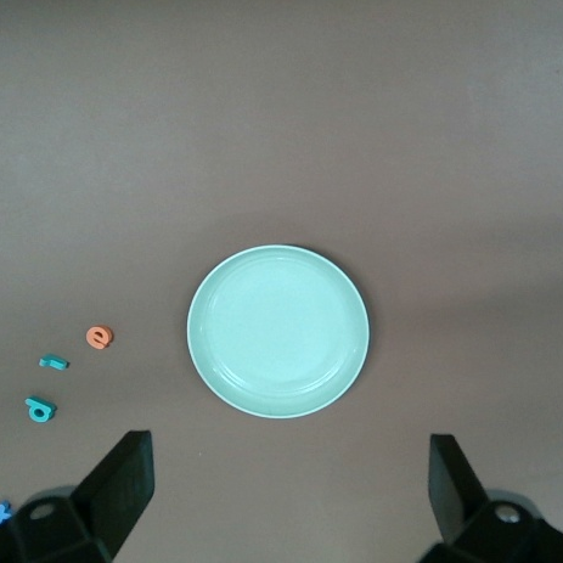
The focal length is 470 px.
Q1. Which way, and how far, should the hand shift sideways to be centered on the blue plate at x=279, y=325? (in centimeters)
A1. left by 3.9 cm

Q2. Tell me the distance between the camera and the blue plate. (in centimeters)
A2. 53.3 cm

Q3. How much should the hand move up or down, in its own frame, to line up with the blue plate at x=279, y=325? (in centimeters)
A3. down by 4.2 cm

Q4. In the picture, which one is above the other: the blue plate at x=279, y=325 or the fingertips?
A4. the blue plate at x=279, y=325

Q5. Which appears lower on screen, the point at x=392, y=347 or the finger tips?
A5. the finger tips

